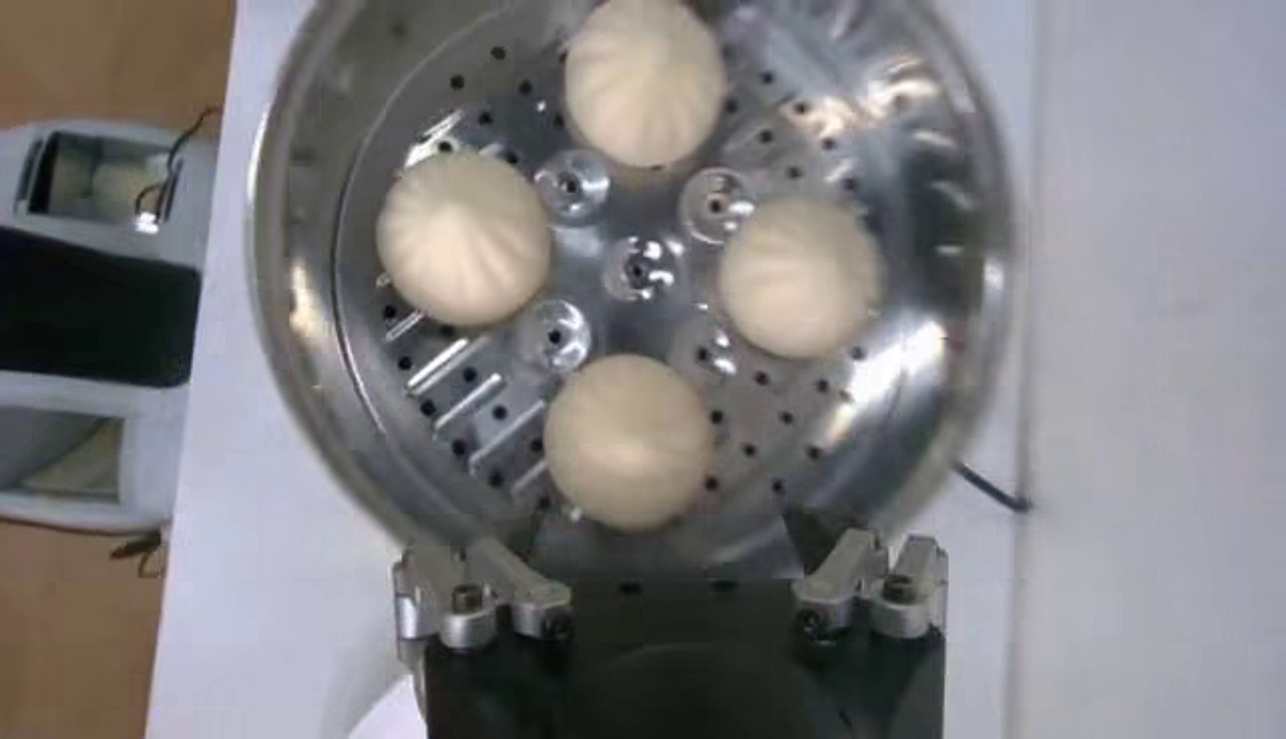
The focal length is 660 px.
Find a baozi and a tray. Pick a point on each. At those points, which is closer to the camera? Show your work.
Baozi: at (627, 440), depth ≈ 26.5 cm
Tray: at (644, 262), depth ≈ 32.2 cm
Comparison: 26.5 < 32.2
Answer: baozi
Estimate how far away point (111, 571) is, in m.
1.082
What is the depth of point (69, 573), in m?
1.080
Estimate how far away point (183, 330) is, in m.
0.897
